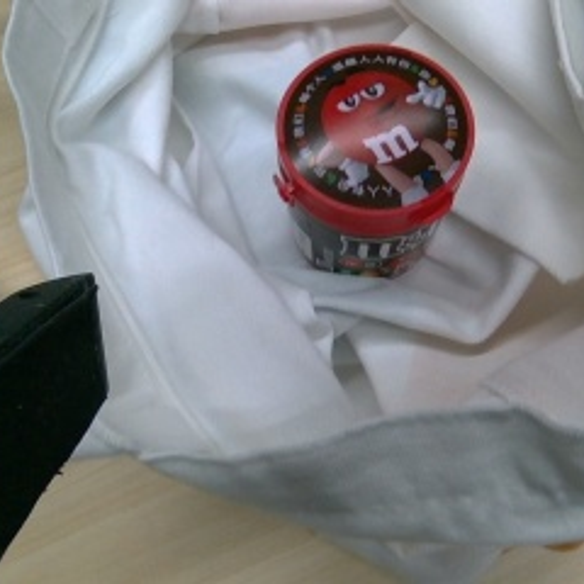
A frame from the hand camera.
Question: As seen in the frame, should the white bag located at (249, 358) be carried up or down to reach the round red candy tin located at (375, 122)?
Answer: Up

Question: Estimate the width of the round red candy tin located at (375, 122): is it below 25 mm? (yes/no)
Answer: No

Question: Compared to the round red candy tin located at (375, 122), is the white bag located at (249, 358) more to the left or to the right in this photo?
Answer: Left

